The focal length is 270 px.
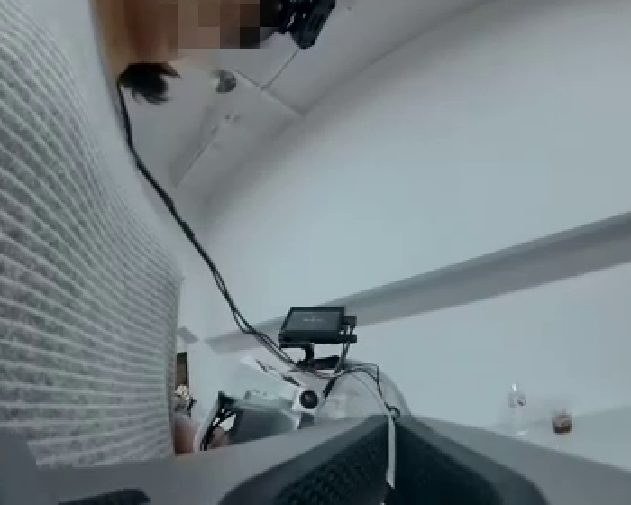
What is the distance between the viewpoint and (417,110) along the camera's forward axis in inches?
57.58

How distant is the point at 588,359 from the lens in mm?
632

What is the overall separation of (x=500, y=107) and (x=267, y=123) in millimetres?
1899

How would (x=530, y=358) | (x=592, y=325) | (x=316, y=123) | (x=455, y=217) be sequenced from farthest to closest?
(x=316, y=123)
(x=455, y=217)
(x=530, y=358)
(x=592, y=325)

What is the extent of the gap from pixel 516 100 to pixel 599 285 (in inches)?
37.48

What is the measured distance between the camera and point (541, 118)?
0.882 metres

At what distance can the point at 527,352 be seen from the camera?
82.8cm

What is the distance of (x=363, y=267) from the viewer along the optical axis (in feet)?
4.809

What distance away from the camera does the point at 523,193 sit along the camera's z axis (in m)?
0.883

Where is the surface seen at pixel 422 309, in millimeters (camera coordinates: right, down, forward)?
(534, 285, 1267)

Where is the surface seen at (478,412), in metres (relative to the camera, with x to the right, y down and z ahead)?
(0.688, 0.707, 0.914)

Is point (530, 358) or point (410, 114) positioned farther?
point (410, 114)

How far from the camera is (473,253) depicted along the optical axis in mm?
999

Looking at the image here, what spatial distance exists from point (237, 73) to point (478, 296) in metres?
2.179

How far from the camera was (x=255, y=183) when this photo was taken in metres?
2.934

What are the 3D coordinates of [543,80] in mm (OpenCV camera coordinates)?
(1013, -887, 903)

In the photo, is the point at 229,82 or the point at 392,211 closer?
the point at 392,211

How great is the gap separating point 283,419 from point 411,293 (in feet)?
3.635

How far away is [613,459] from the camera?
0.325 metres

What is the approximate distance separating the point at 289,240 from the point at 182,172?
1.824 meters

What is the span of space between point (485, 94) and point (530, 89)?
9.23 inches

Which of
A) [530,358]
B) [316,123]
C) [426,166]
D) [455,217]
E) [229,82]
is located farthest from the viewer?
[316,123]
